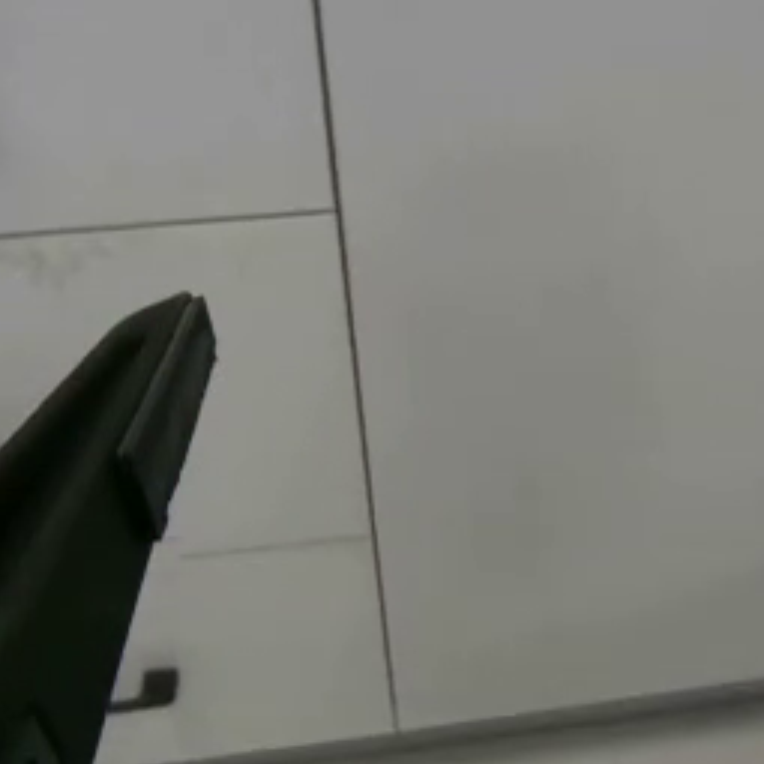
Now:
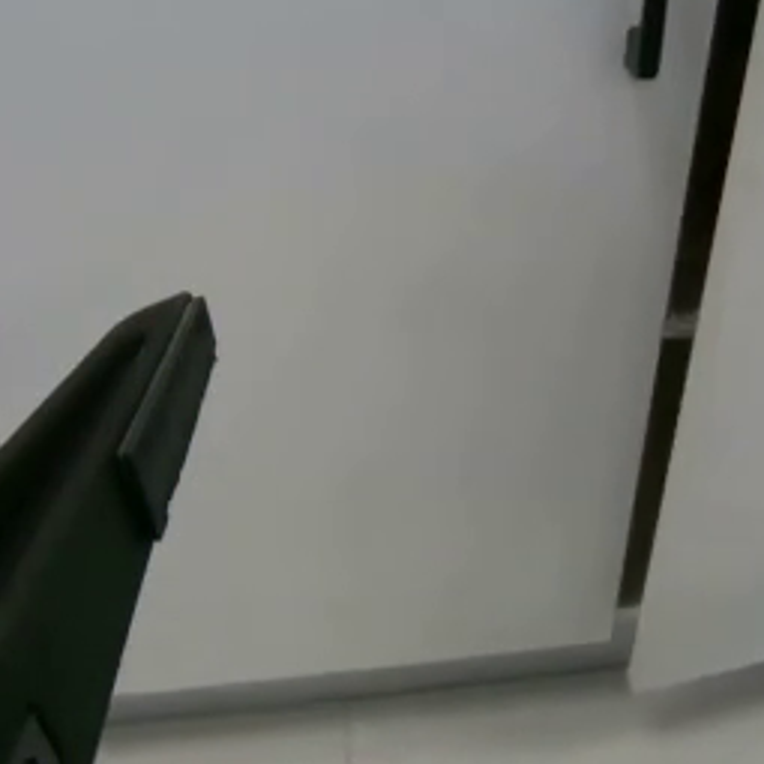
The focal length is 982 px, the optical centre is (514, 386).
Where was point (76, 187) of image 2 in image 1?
[521, 218]
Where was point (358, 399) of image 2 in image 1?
[729, 425]
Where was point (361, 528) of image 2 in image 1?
[693, 553]
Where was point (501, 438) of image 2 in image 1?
out of view
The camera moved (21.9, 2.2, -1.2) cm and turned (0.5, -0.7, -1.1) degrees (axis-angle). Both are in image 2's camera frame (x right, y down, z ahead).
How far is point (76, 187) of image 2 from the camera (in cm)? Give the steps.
In image 1: (521, 218)
Lens distortion: small
Corrected for the turn = (521, 218) rotated by (-0.5, 0.7, 1.1) degrees = (536, 227)
Shift in x = 536 − 76 = 460 px
Pixels from centre = 536 − 514 = 22 px
Depth = (focal length × move right − pixels from centre × move ahead) / shift = (982 × 21.9 − 22 × (-1.2)) / 460 = (21505.8 − (-26.4)) / 460 = 21532.2 / 460 = 46.8 cm
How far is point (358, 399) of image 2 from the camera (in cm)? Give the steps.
In image 1: (729, 425)
Lens distortion: small
Corrected for the turn = (729, 425) rotated by (-0.5, 0.7, 1.1) degrees = (741, 438)
Shift in x = 741 − 358 = 383 px
Pixels from centre = 741 − 514 = 227 px
Depth = (focal length × move right − pixels from centre × move ahead) / shift = (982 × 21.9 − 227 × (-1.2)) / 383 = (21505.8 − (-272.4)) / 383 = 21778.2 / 383 = 56.9 cm
